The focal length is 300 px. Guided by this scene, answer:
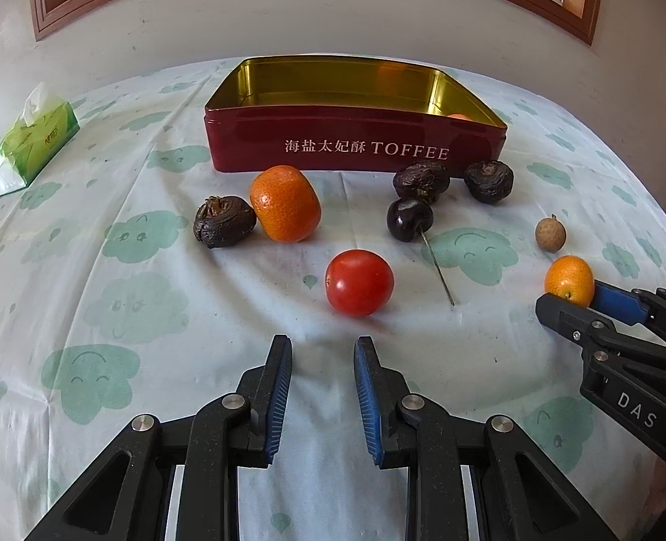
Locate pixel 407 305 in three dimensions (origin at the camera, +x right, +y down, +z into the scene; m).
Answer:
(0.037, 0.018, 0.148)

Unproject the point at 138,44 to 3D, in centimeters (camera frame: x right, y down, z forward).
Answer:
(-45.3, -53.4, 44.4)

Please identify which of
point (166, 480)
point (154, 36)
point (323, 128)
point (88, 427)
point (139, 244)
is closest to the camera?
point (166, 480)

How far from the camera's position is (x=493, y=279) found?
161 millimetres

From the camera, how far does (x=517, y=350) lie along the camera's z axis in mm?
134

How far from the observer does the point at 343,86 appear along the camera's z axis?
12.20 inches

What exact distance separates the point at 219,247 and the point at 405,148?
146 millimetres

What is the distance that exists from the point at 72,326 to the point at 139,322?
0.051 m

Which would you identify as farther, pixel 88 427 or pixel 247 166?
pixel 247 166

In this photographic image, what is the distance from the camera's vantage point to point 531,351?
5.25 inches

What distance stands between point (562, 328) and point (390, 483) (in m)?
0.117

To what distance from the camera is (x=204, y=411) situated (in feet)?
0.229

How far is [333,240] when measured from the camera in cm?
17.1

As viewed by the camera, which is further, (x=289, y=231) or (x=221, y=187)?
(x=221, y=187)

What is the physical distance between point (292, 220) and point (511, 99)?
0.539m

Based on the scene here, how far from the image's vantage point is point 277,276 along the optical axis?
0.153m

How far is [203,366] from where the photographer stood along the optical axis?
120mm

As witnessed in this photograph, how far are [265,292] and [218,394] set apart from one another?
0.183 feet

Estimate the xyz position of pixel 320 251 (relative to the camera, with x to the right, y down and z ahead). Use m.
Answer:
(-0.007, -0.010, 0.165)

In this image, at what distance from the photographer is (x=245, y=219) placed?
0.158 m

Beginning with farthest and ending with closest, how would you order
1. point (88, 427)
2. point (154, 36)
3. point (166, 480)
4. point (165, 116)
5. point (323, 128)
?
point (154, 36)
point (165, 116)
point (323, 128)
point (88, 427)
point (166, 480)

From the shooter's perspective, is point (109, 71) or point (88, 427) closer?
point (88, 427)

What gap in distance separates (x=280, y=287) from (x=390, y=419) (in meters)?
0.092
